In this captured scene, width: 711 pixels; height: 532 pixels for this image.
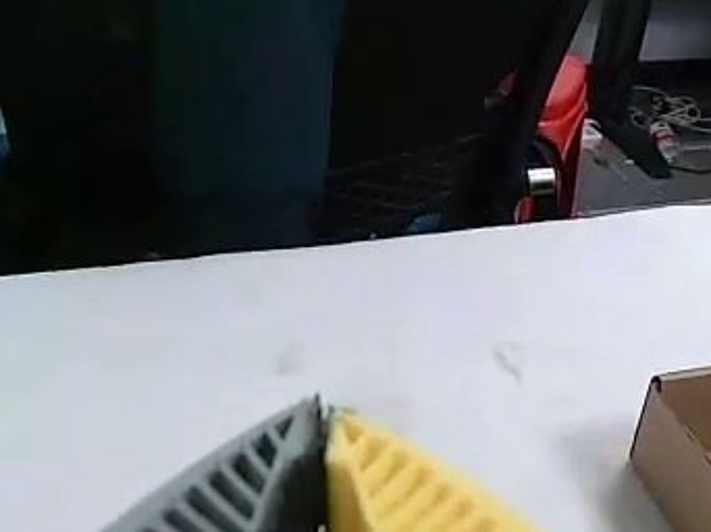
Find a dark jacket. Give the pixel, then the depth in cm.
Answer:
(219, 36), 53.4 cm

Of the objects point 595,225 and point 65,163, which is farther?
point 65,163

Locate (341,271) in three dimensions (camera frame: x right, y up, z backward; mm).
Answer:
(-8, -3, -531)

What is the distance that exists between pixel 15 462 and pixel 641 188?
69.96 inches

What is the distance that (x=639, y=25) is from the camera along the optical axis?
206.1 cm

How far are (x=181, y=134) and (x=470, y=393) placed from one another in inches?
9.30

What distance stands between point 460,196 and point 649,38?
1.521 m

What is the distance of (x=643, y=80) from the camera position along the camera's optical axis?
2.290 m

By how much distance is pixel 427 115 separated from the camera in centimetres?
75.8

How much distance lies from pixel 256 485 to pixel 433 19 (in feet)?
1.963

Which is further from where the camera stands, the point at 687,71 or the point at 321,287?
the point at 687,71

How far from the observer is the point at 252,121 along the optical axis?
554 millimetres

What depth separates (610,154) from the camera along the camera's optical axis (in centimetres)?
211.3

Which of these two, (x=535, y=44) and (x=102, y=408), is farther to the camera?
(x=535, y=44)

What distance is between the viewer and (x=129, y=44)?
1.867 feet

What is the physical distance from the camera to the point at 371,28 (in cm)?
63.4

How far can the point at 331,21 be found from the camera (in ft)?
1.818

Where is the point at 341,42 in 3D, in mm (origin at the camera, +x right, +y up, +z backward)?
(-9, 152, -632)
